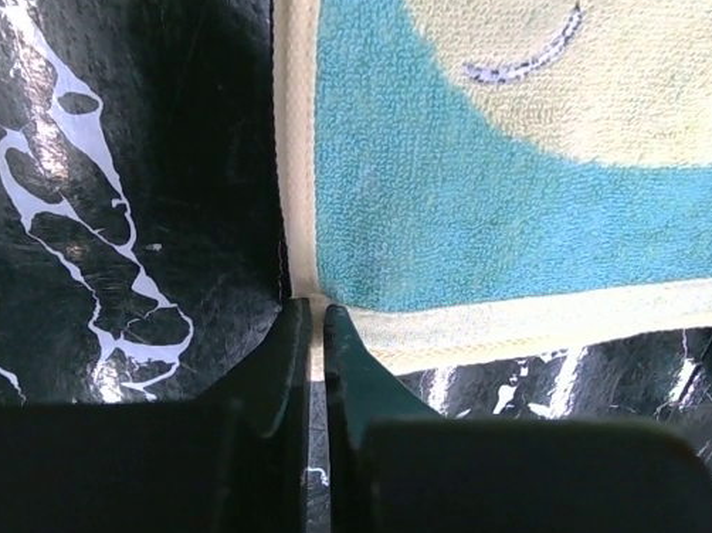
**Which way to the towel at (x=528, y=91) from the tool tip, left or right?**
right

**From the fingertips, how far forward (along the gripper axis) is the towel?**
1.2in

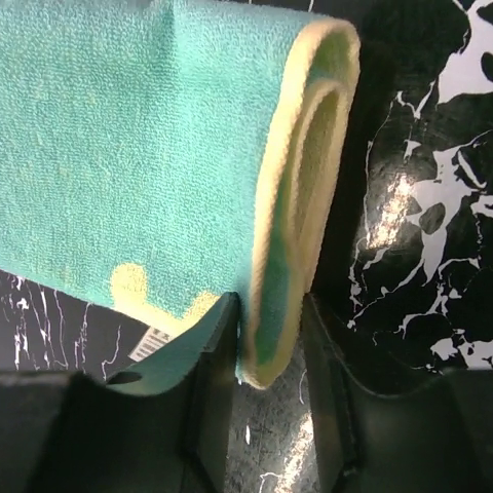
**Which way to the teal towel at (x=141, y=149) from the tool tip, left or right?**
left

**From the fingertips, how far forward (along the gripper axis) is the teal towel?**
1.8in

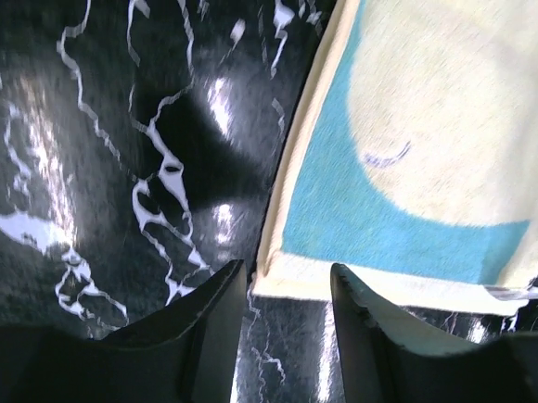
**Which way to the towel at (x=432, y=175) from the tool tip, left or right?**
right

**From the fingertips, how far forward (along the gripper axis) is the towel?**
3.2in

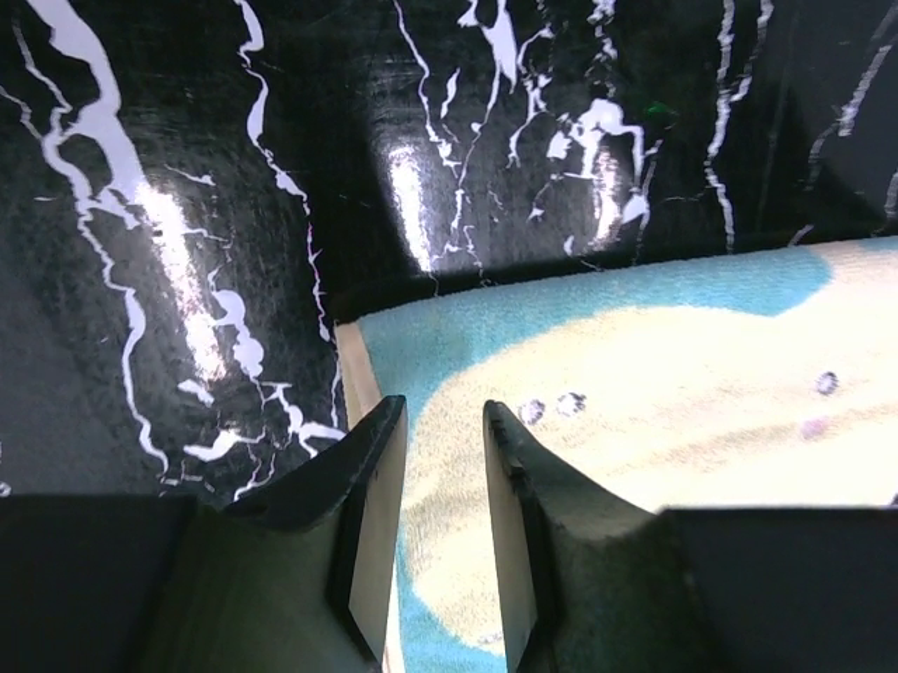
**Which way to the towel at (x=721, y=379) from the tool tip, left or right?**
right

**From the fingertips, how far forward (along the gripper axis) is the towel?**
1.5in

